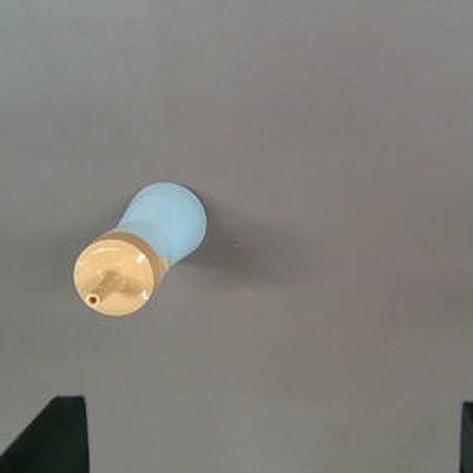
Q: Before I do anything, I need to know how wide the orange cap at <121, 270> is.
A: Something like 5.4 cm.
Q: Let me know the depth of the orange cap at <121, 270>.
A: I'd say 41.2 cm.
